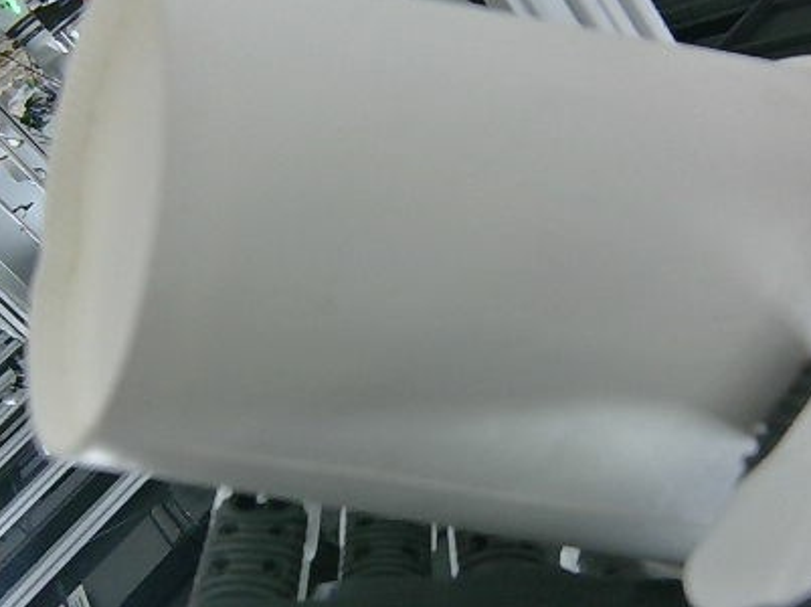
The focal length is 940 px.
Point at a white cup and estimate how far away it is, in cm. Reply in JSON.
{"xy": [395, 255], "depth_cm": 10.9}
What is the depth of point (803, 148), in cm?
11.9
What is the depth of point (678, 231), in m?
0.113
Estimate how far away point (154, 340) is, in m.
0.113
